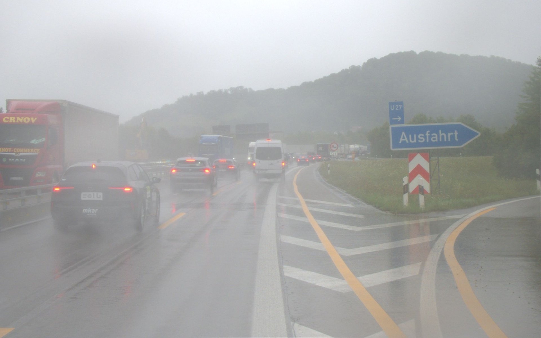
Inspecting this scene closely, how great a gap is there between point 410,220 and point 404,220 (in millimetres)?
189

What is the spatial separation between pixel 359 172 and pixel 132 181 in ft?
39.9

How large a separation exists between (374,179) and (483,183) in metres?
3.20

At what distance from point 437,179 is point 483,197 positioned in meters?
1.42

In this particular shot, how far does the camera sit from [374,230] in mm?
28608

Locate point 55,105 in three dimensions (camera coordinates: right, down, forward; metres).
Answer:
(-9.23, -2.57, 41.79)

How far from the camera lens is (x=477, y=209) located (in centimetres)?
2816

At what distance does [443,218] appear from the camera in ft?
93.0

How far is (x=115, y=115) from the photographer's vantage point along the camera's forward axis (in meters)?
17.7

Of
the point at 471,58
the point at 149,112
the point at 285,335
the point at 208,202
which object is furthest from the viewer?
the point at 208,202

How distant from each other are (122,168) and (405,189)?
12.7 metres

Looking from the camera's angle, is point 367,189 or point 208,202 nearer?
point 367,189

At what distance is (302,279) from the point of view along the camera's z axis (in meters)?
28.7

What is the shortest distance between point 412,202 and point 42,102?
20.7 meters

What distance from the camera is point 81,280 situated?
57.8ft

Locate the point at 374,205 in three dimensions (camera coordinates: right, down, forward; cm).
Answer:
(313, 117, 2869)

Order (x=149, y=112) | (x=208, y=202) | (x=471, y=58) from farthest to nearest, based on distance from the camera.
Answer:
(x=208, y=202)
(x=471, y=58)
(x=149, y=112)

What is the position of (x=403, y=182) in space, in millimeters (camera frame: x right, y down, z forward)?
(4007, 504, 28613)

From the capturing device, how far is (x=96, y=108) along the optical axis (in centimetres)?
1772

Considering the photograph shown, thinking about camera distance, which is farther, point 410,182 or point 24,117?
point 24,117

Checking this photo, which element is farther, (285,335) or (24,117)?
(24,117)

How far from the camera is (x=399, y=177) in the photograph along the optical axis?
2859 centimetres

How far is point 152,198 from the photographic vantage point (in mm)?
19449
